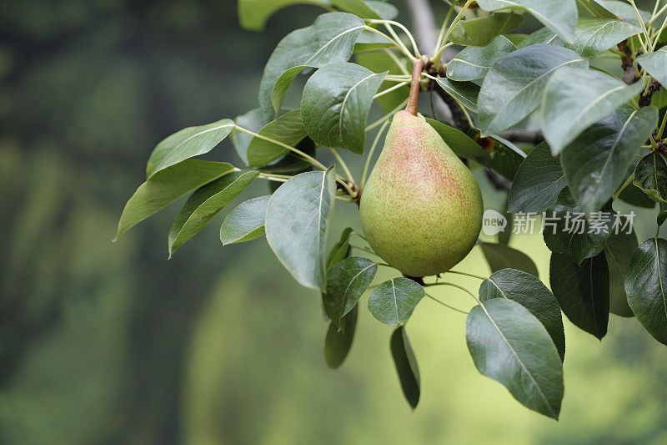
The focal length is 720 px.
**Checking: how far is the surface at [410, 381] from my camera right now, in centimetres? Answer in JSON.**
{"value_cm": 51.1}

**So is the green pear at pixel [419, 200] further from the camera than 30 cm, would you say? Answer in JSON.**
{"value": true}

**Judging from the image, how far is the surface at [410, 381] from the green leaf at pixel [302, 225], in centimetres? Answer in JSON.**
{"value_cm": 20.1}

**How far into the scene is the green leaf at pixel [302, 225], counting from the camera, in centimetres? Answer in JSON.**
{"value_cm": 35.9}

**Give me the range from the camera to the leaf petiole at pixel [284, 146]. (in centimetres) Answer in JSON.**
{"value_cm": 45.0}

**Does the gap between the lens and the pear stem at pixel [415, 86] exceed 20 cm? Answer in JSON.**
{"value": true}

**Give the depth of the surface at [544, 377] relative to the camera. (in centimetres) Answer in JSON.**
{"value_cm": 34.2}

